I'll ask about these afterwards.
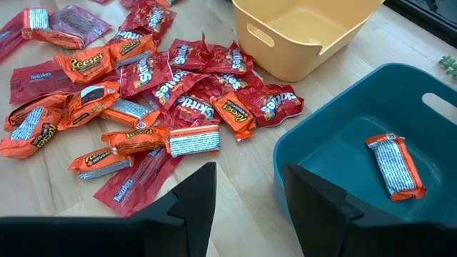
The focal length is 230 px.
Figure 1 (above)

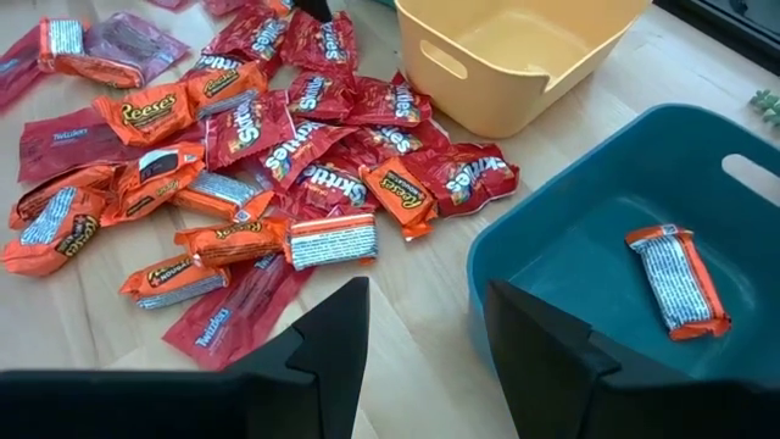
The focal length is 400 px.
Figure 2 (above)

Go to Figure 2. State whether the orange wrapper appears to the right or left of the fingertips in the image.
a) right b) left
b
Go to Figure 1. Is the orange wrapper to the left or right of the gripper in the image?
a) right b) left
b
